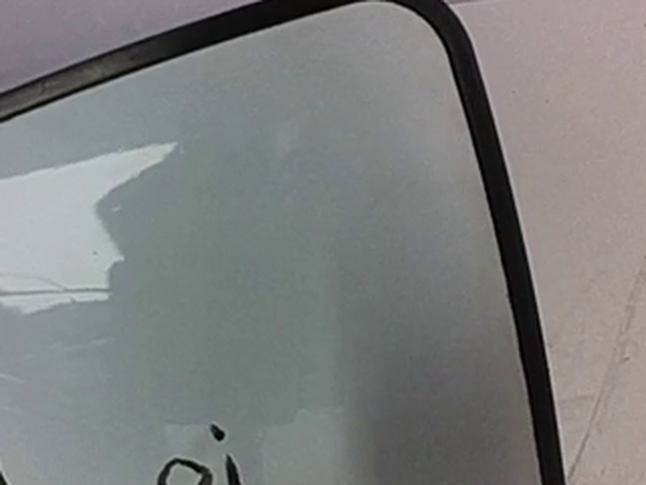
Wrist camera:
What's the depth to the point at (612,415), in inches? About 10.4in
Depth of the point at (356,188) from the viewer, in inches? About 5.4in
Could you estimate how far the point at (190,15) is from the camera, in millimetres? About 562mm
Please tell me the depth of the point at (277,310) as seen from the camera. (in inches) About 5.5in
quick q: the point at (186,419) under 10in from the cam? Yes
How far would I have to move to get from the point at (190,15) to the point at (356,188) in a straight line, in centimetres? About 47.6cm
